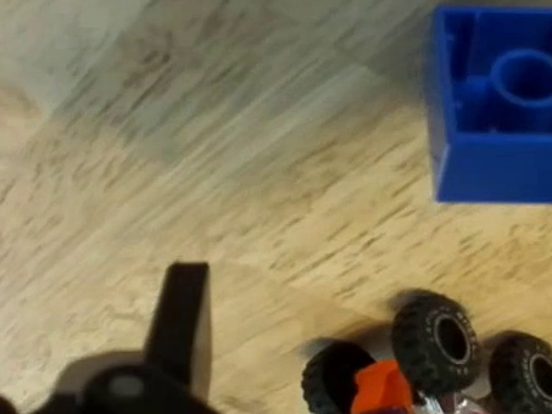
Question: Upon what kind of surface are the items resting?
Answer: The items are resting on a light-coloured wooden surface.

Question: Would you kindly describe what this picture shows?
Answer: The picture shows a blue building block and part of a toy vehicle with black wheels and an orange piece on a wooden surface, with a dark gripper visible at the lower left.

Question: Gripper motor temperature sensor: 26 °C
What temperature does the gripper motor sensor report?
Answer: The gripper motor sensor reports a temperature of 26 °C.

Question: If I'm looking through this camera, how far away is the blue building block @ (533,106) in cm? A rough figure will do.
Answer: 15

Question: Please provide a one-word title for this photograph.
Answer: Toys

